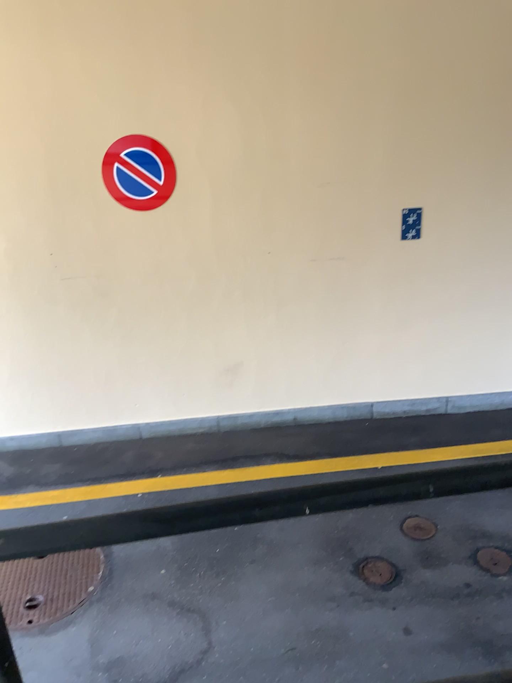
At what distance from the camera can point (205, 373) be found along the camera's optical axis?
14.6 feet

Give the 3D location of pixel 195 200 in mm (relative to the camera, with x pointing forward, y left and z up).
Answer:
(3969, 420, 935)

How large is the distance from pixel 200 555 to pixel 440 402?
232 centimetres

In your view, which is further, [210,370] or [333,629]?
[210,370]

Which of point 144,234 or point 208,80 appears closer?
point 208,80

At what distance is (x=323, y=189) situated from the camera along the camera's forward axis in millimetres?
3998

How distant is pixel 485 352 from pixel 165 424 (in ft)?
8.55

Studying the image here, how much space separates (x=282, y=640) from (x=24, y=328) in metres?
2.83

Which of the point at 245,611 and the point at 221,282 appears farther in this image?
the point at 221,282

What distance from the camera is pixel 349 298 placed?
4.31m

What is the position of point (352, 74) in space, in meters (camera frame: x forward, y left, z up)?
(3.74, -0.64, 1.70)

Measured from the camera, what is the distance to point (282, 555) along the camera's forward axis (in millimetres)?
3252

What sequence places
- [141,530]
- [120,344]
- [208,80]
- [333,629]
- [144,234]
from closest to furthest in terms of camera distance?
[141,530], [333,629], [208,80], [144,234], [120,344]

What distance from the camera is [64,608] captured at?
2.99 meters

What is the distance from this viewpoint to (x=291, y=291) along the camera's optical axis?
4.26 m

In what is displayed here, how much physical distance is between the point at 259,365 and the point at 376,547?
65.8 inches

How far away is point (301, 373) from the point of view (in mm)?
4496

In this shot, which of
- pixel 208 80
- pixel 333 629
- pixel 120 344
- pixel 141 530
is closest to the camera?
pixel 141 530

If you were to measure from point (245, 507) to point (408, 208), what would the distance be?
12.0 ft

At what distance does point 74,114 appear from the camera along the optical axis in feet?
12.2

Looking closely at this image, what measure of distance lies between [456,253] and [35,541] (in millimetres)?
4015

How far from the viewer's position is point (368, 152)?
3.92 metres

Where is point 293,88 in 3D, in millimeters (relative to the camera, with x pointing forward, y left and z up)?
(3744, -254, 1620)
